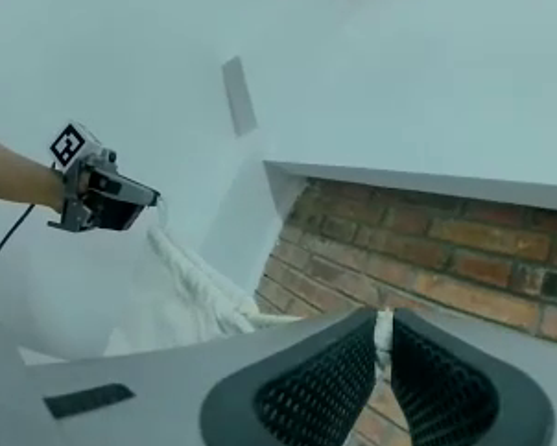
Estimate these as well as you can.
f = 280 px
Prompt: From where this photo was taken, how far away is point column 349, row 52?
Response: Approx. 731 millimetres

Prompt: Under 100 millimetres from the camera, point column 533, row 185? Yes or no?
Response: No

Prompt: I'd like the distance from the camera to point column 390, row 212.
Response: Approx. 596 millimetres

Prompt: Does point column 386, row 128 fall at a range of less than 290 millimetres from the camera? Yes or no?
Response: No

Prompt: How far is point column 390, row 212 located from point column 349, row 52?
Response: Approx. 516 millimetres

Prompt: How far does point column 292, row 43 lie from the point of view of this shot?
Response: Approx. 796 millimetres

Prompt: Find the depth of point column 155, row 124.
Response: Approx. 819 millimetres

